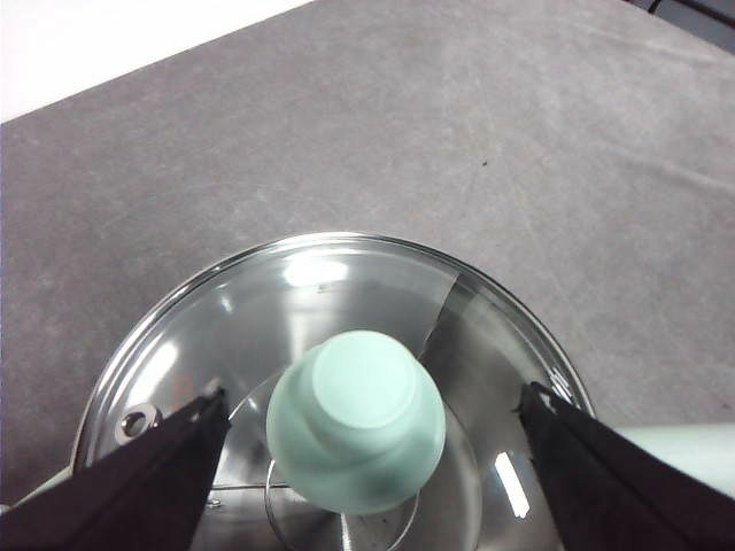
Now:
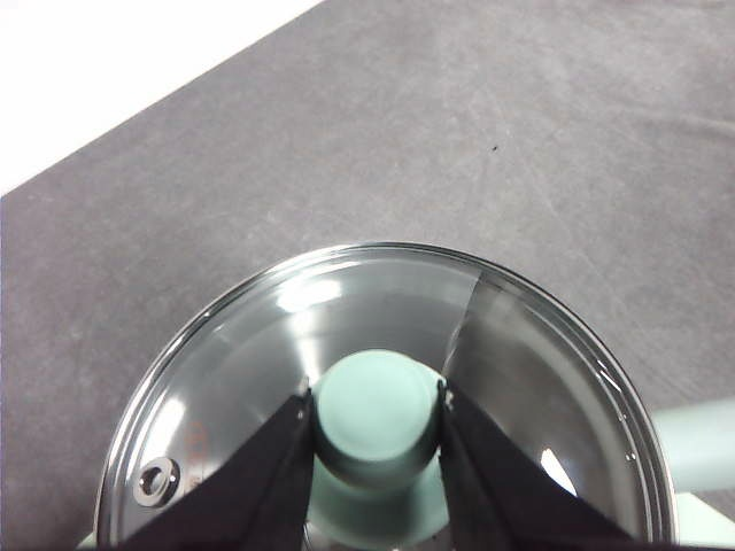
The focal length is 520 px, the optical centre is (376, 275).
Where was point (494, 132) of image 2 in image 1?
[486, 148]
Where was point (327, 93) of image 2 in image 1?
[331, 83]
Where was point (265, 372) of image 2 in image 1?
[257, 341]
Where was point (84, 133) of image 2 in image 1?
[79, 81]
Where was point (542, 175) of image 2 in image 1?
[526, 196]
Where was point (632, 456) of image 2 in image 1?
hidden
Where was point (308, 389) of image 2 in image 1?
moved
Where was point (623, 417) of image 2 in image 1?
hidden
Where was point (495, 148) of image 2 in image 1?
[485, 164]
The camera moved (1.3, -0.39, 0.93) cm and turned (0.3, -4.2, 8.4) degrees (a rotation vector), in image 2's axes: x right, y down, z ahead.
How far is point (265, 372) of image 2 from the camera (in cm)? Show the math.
Same point in image 1: (257, 341)
Lens distortion: small
With the camera's turn undone = (257, 341) rotated by (-0.3, 4.2, -8.4) degrees = (307, 357)
Parallax in x = 307 − 265 = 42 px
Pixels from centre = 307 − 376 = -69 px
Depth = (focal length × move right − pixels from centre × move ahead) / parallax = (520 × 1.3 − (-69) × 0.93) / 42 = (676 − (-64.17)) / 42 = 740.17 / 42 = 17.6 cm
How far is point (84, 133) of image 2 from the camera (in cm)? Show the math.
Same point in image 1: (79, 81)
Lens distortion: small
With the camera's turn undone = (79, 81) rotated by (-0.3, 4.2, -8.4) degrees = (104, 132)
Parallax in x = 104 − 84 = 20 px
Pixels from centre = 104 − 376 = -272 px
Depth = (focal length × move right − pixels from centre × move ahead) / parallax = (520 × 1.3 − (-272) × 0.93) / 20 = (676 − (-252.96)) / 20 = 928.96 / 20 = 46.4 cm
